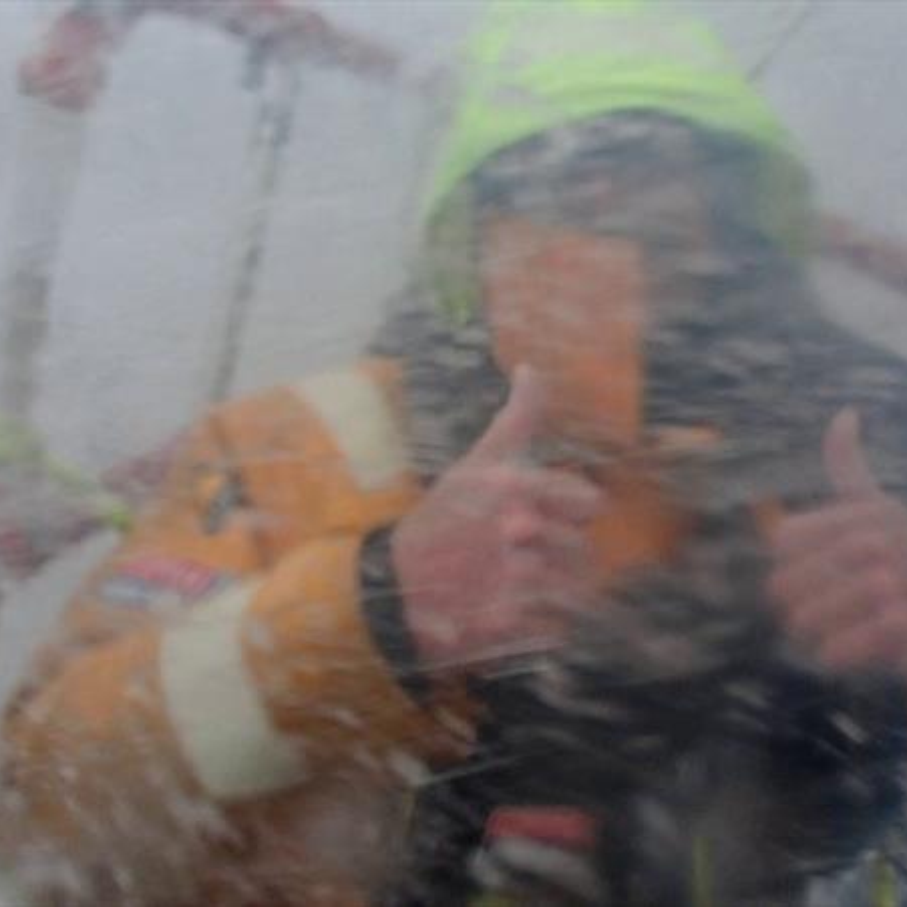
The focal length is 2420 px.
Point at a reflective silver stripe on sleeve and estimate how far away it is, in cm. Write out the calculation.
Position in the image: (224, 702)
Edge pixels: (196, 606), (250, 795)
Size in the image = √((250 - 196)² + (795 - 606)²) = 197 px
Real size ≈ 12.3 cm
Distance from the camera = focal length × real size / size in the image = 2420 × 12.3 / 197 = 151.1 cm
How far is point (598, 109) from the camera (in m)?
1.722
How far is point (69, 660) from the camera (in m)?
1.600
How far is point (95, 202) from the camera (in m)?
1.936
